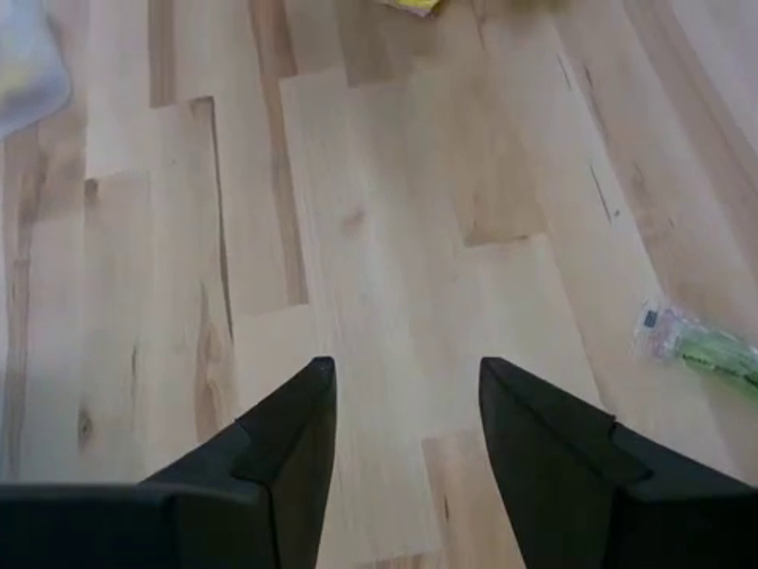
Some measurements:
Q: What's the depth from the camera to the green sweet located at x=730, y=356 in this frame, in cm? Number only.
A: 23.7
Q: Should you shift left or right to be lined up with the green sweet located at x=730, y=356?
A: right
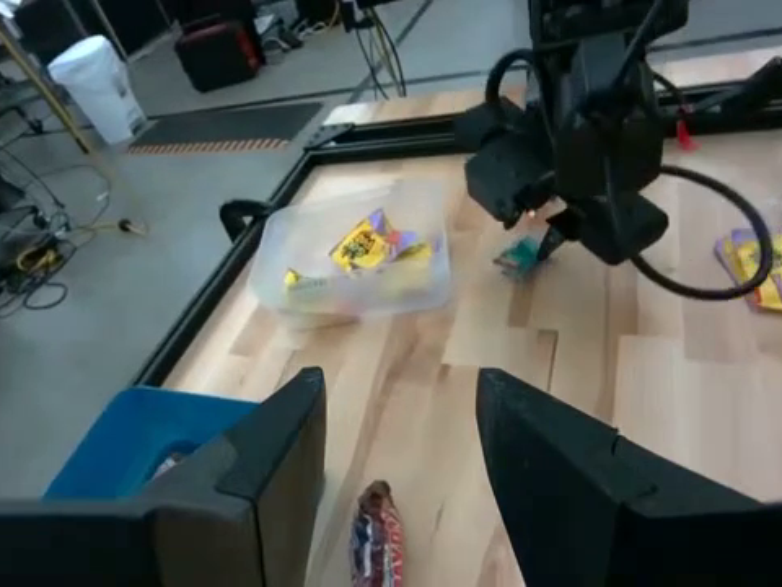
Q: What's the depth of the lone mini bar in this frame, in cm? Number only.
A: 32.3
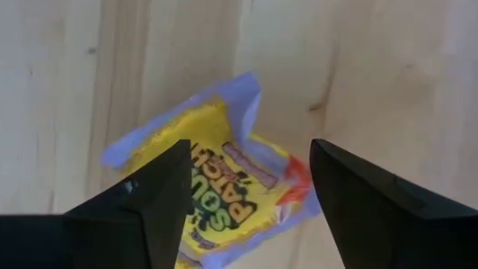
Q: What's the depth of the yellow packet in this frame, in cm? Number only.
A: 12.0
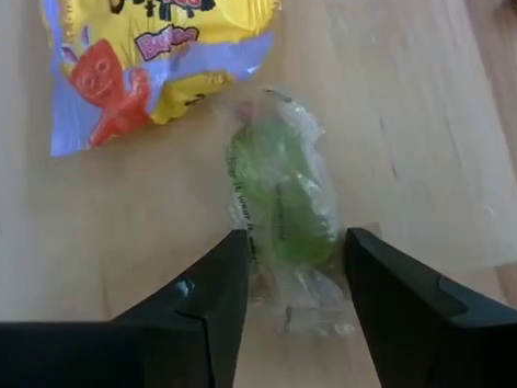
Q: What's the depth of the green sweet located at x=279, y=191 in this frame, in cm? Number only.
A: 9.8
